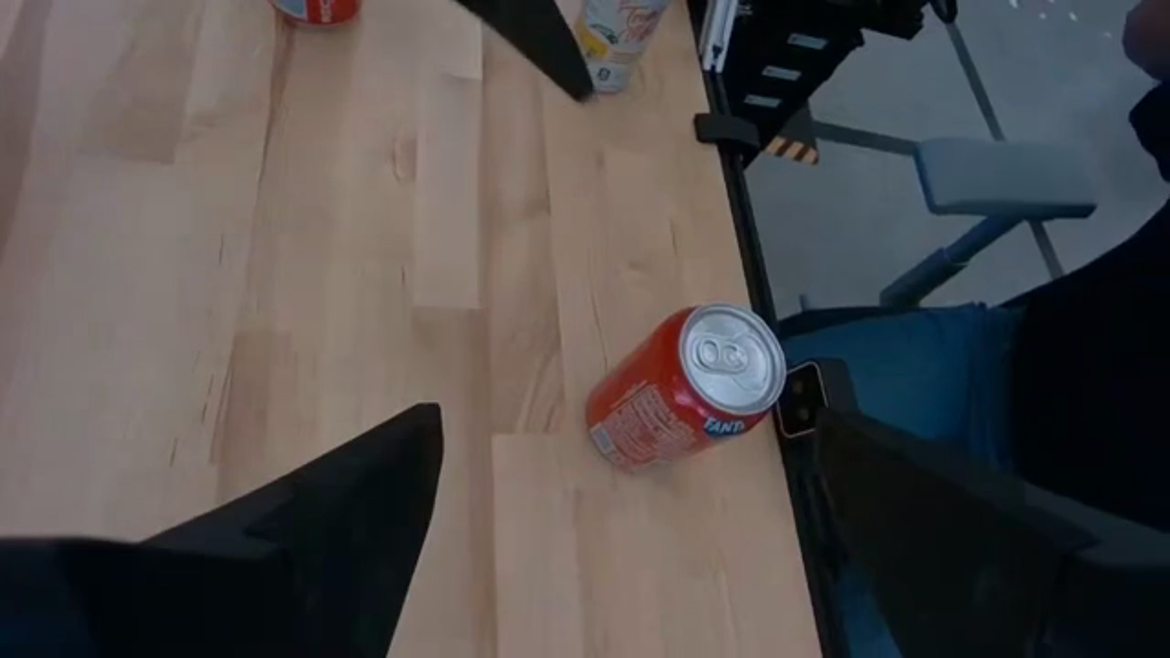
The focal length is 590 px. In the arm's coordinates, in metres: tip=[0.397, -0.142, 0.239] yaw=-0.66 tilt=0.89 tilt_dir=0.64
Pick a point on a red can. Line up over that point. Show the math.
Red can: pixel (688, 392)
Spot straight below the gripper: (469, 578)
Error right in the image ≈ 0.073 m
Error up in the image ≈ 0.067 m
Image right, in the arm's axes = (cos(yaw), sin(yaw)) = (cos(-0.66), sin(-0.66)) = (0.790, -0.613)
Image up, in the arm's axes = (-sin(yaw), cos(yaw)) = (0.613, 0.790)
Move = error right * image right + error up * image up = 0.073 * (0.790, -0.613) + 0.067 * (0.613, 0.790) = (0.099, 0.008) m
Target = tip + move = (0.397, -0.142) + (0.099, 0.008) = (0.496, -0.134) m
Distance to move = sqrt(0.099^2 + 0.008^2) = 0.099 m
Lined up before the move (within 0.02 m)? 0.099 >= 0.02, so no
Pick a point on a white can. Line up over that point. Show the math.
White can: pixel (618, 28)
Spot straight below the gripper: (469, 578)
Error right in the image ≈ 0.059 m
Error up in the image ≈ 0.357 m
Image right, in the arm's axes = (cos(yaw), sin(yaw)) = (cos(-0.66), sin(-0.66)) = (0.790, -0.613)
Image up, in the arm's axes = (-sin(yaw), cos(yaw)) = (0.613, 0.790)
Move = error right * image right + error up * image up = 0.059 * (0.790, -0.613) + 0.357 * (0.613, 0.790) = (0.265, 0.246) m
Target = tip + move = (0.397, -0.142) + (0.265, 0.246) = (0.662, 0.104) m
Distance to move = sqrt(0.265^2 + 0.246^2) = 0.362 m
Lined up before the move (within 0.02 m)? 0.362 >= 0.02, so no
